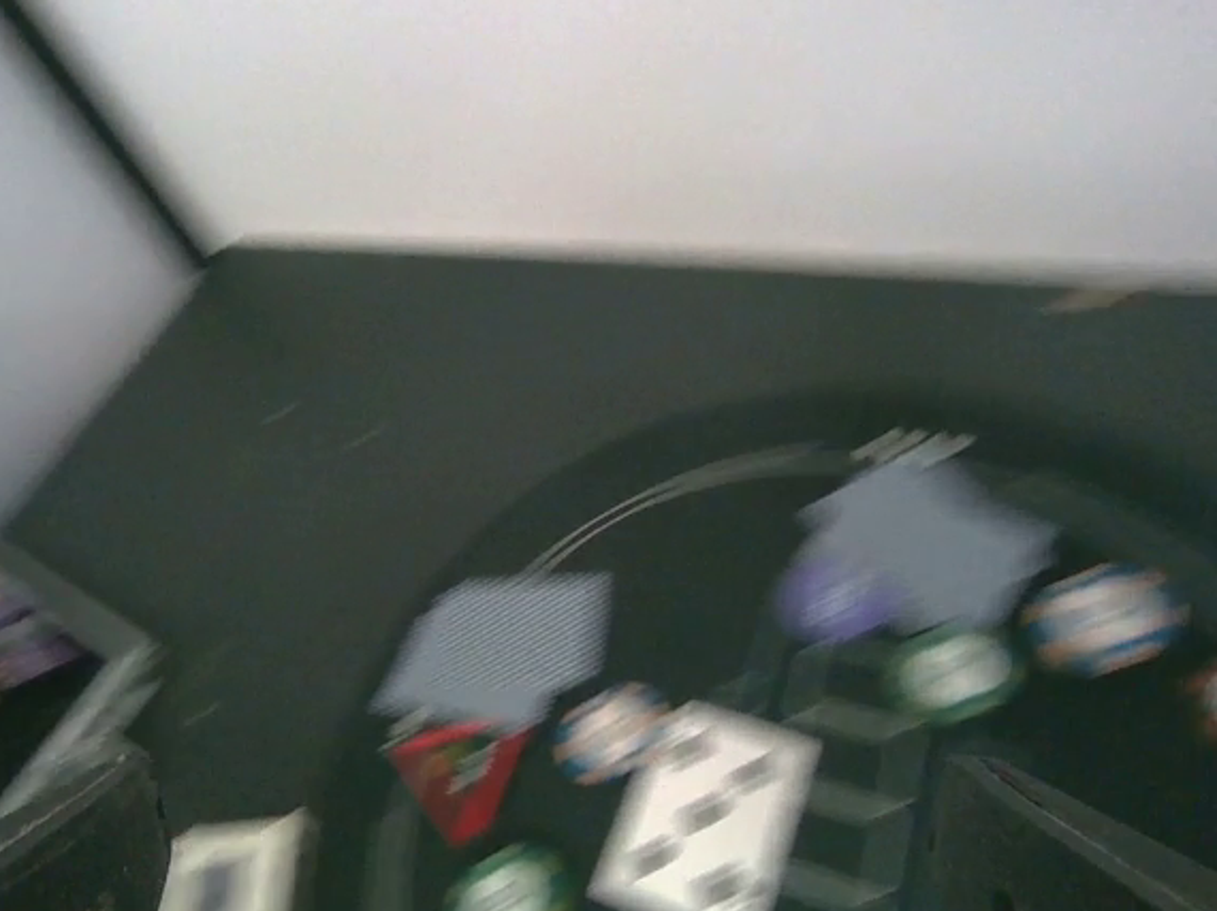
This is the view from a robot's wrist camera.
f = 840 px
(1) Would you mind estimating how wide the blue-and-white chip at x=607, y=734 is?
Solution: To grasp the blue-and-white chip at x=607, y=734, the gripper must open about 3.9cm.
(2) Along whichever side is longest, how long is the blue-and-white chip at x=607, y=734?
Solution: A ruler laid along the blue-and-white chip at x=607, y=734 would read about 5.7cm.
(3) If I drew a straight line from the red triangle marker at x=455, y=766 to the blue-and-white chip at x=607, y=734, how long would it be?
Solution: The distance separating the red triangle marker at x=455, y=766 and the blue-and-white chip at x=607, y=734 is roughly 7.4cm.
